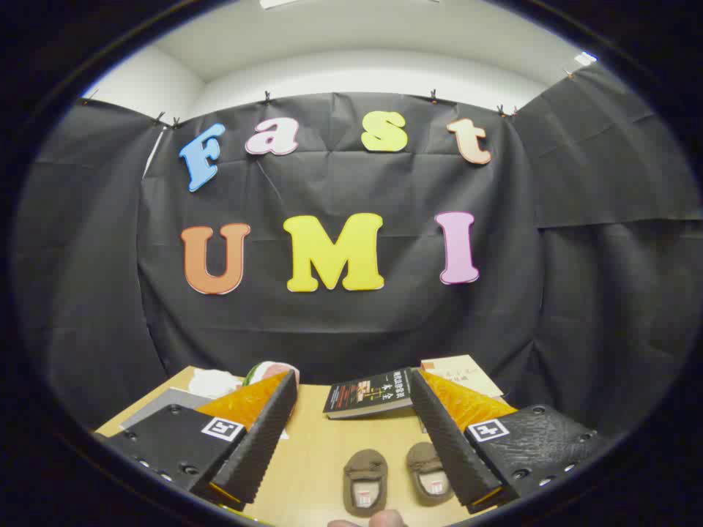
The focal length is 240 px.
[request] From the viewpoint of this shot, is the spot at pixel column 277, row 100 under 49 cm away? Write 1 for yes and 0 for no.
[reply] 0
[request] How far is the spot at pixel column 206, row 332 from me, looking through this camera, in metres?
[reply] 0.822 m
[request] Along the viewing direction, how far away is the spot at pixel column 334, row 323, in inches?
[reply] 32.7 in
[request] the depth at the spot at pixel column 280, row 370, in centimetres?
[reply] 62.1 cm
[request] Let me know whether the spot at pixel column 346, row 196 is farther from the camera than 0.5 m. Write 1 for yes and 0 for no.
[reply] 1
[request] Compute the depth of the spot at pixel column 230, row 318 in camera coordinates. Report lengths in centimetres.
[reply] 83.0 cm
